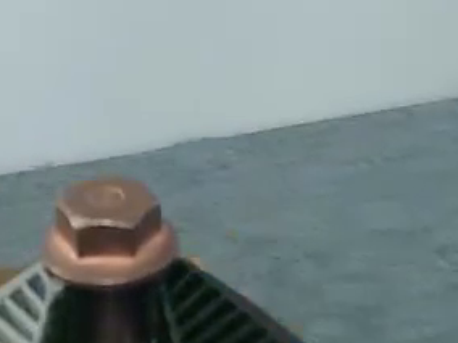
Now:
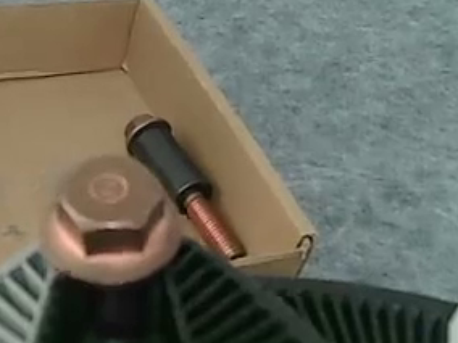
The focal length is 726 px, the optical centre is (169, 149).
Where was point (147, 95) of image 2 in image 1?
hidden
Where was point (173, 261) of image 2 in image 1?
on the gripper
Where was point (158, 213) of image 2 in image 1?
on the gripper
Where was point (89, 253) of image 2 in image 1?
moved
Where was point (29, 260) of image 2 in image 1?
on the gripper
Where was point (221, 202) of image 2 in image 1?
out of view
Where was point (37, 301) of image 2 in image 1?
on the gripper
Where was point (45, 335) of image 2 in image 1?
on the gripper
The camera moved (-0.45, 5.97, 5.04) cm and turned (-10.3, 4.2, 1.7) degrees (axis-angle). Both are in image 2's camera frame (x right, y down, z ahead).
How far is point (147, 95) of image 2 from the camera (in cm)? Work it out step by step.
In image 1: hidden, so can't triangulate
Depth ≈ 36.5 cm
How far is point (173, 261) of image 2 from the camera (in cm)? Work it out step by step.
In image 1: it moves with the camera, so can't triangulate
Depth ≈ 11.8 cm
